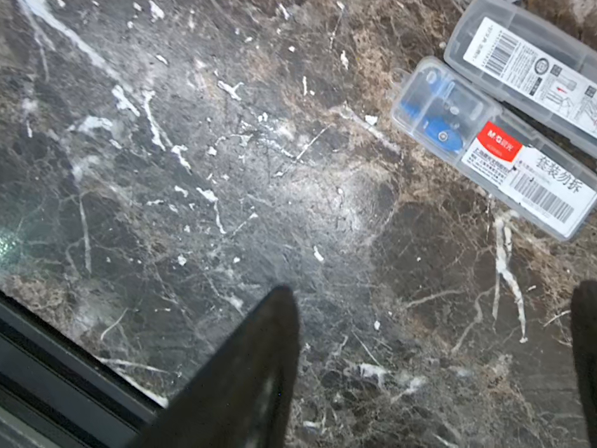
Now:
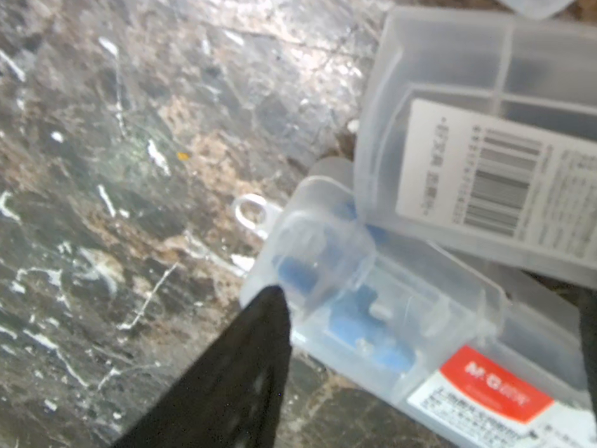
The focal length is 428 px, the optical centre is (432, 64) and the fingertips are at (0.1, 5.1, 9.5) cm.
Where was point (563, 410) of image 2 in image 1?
[526, 149]
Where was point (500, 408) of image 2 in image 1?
[501, 154]
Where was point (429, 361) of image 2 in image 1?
[472, 134]
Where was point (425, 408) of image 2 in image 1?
[469, 163]
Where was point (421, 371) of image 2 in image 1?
[468, 141]
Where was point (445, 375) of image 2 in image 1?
[479, 140]
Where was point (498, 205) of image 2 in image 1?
[498, 61]
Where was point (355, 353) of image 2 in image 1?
[440, 139]
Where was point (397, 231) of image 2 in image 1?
[461, 71]
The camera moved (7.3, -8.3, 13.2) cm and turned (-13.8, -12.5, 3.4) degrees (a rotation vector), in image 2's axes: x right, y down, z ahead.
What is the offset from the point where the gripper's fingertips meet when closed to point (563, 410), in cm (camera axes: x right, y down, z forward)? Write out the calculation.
In image 1: (526, 149)
Lens distortion: small
Without the rotation = (526, 149) rotated by (13.8, 12.5, -3.4) degrees = (630, 38)
Disparity in y = 38 - 410 = -372 px
Pixels from centre = 38 - 64 = -26 px
Depth = (focal length * move down - pixels from centre * move ahead) / disparity = (428 * (-8.3) - (-26) * 13.2) / (-372) = (-3552.4 - (-343.2)) / (-372) = -3209.2 / (-372) = 8.6 cm
Right of the camera ≈ 2.6 cm
Down from the camera ≈ 6.5 cm
Offset = (right, down, depth) - fingertips = (2.6, 6.5, 8.6) - (0.1, 5.1, 9.5) = (2.5, 1.4, -0.9) cm
Between the fingers? maybe
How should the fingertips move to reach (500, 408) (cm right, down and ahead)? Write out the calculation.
In image 1: (501, 154)
Lens distortion: small
Without the rotation = (501, 154) rotated by (13.8, 12.5, -3.4) degrees = (602, 44)
Disparity in y = 44 - 408 = -364 px
Pixels from centre = 44 - 64 = -20 px
Depth = (focal length * move down - pixels from centre * move ahead) / disparity = (428 * (-8.3) - (-20) * 13.2) / (-364) = (-3552.4 - (-264)) / (-364) = -3288.4 / (-364) = 9.0 cm
Right of the camera ≈ 1.4 cm
Down from the camera ≈ 6.8 cm
Offset = (right, down, depth) - fingertips = (1.4, 6.8, 9.0) - (0.1, 5.1, 9.5) = (1.3, 1.7, -0.5) cm
Between the fingers? maybe
